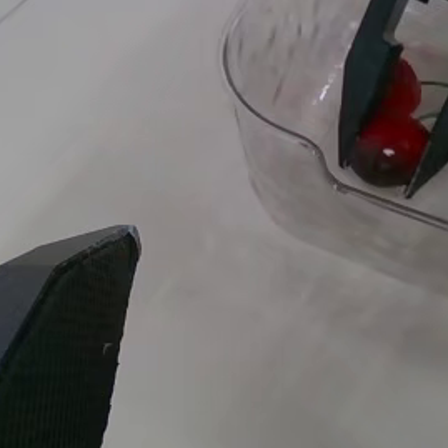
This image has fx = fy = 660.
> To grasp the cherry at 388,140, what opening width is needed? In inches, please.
1.0 inches
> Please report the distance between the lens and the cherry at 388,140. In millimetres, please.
245 millimetres
